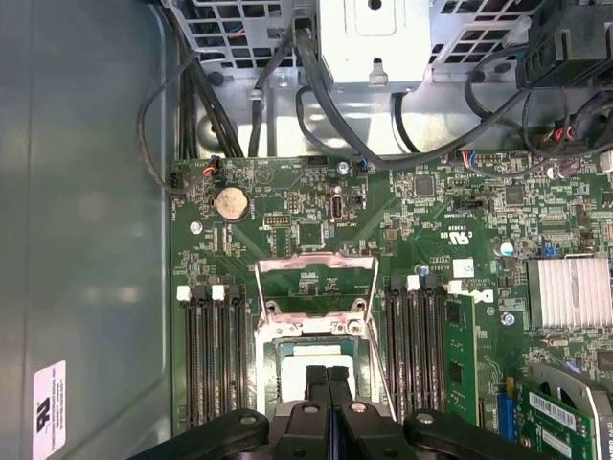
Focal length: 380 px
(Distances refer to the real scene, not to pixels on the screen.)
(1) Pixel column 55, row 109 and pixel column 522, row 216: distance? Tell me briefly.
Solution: Estimated: 0.254 m.
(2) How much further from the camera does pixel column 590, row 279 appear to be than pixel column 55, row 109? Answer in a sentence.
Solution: Pixel column 590, row 279 is farther by 0.106 m.
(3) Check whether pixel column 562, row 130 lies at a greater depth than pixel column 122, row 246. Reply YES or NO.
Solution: YES
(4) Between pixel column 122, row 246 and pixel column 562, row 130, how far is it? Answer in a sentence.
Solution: That's roughly 0.263 m.
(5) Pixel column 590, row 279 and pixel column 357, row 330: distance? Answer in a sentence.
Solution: They're about 0.147 m apart.
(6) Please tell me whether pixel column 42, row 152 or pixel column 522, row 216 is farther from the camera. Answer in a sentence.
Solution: Pixel column 522, row 216 is farther.
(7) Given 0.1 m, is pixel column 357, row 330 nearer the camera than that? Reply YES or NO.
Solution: NO
